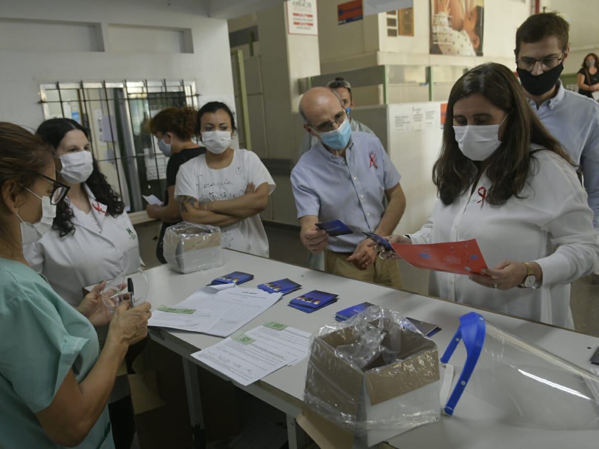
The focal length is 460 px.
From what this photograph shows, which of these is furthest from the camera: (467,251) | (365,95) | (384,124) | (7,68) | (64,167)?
(365,95)

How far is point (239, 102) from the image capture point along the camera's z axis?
6055 mm

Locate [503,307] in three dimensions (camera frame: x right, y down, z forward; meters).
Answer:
(0.69, 0.28, 1.55)

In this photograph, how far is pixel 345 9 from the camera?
5771 mm

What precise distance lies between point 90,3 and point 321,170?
6.87 feet

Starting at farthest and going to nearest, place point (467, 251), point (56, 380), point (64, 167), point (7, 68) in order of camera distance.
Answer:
point (7, 68) > point (64, 167) > point (467, 251) > point (56, 380)

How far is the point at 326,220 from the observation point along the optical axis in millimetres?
2283

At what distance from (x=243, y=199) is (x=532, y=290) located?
150 centimetres

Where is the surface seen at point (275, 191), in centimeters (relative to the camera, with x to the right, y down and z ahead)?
(-32, -44, 610)

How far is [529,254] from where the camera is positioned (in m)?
1.48

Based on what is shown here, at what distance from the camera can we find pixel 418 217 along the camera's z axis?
17.7 feet

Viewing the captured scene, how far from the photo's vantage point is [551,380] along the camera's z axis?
39.3 inches

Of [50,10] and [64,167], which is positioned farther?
[50,10]

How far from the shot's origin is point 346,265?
2.18 metres

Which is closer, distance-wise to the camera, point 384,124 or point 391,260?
point 391,260

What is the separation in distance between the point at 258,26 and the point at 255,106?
0.97 metres

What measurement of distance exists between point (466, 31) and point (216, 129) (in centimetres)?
728

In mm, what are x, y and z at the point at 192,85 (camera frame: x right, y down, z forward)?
(-854, -1104, 3634)

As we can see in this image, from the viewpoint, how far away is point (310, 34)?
552 centimetres

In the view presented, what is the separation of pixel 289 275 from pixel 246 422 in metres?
0.79

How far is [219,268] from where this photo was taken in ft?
7.19

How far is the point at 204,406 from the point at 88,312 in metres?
0.77
